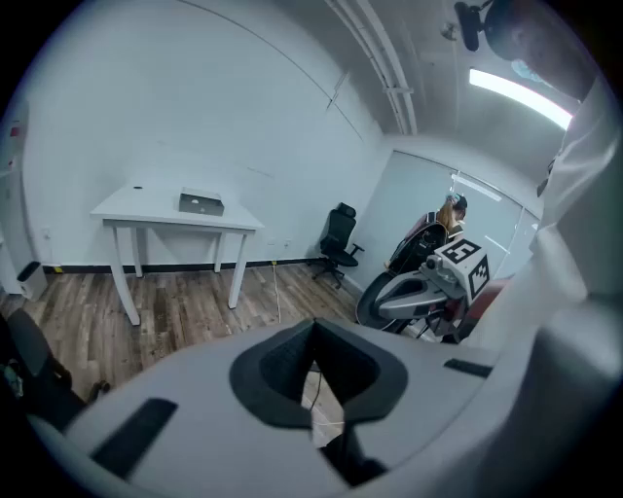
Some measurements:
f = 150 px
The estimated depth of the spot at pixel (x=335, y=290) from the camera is 83 in.
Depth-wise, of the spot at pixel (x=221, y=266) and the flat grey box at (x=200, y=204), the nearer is the flat grey box at (x=200, y=204).
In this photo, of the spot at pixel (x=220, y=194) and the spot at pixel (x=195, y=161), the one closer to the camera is the spot at pixel (x=195, y=161).
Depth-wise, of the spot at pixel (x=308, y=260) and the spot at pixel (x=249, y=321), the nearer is the spot at pixel (x=249, y=321).
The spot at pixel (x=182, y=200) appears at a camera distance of 22 in.
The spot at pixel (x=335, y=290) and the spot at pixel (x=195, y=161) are 86 in apart.
